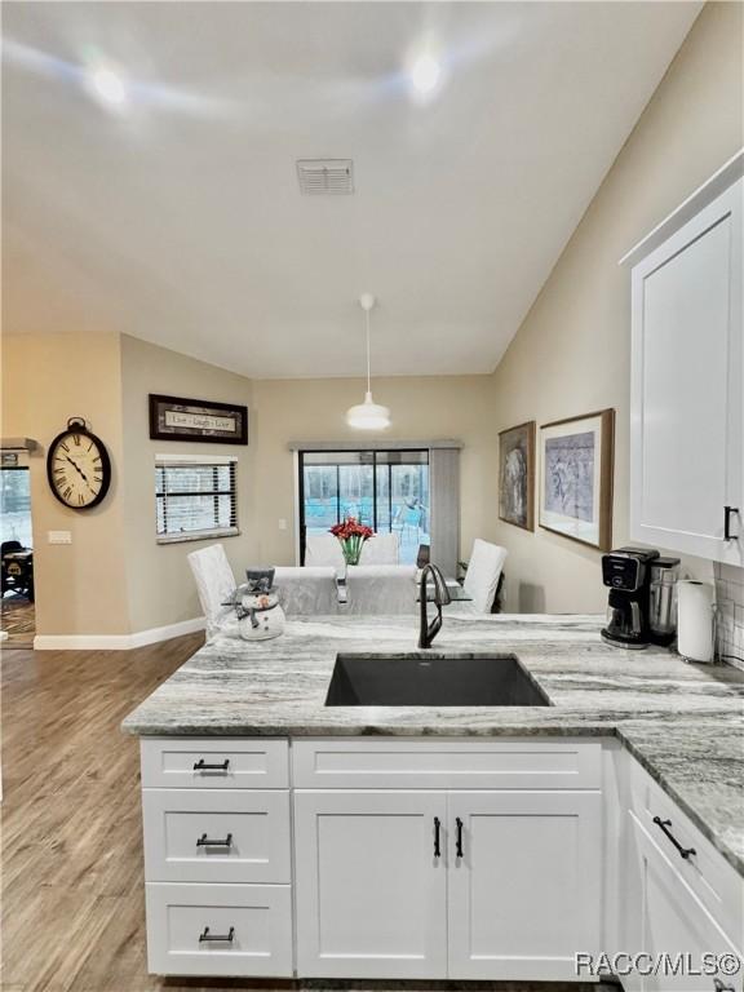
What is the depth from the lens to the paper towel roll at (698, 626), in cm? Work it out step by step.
Opposite edges: (696, 580), (696, 662)
True size parallel to the image plane ≈ 29.0 cm
Apparent size = 662 − 580 = 82 px
Focal length ≈ 480 px
Distance from the camera = focal length × true size ÷ apparent size = 480 × 29.0 ÷ 82 = 169.8 cm
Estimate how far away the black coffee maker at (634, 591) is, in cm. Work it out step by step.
Opposite edges: (631, 548), (621, 643)
True size parallel to the image plane ≈ 38.1 cm
Apparent size = √((631 − 621)² + (643 − 548)²) = 96 px
Distance from the camera = focal length × true size ÷ apparent size = 480 × 38.1 ÷ 96 = 190.5 cm
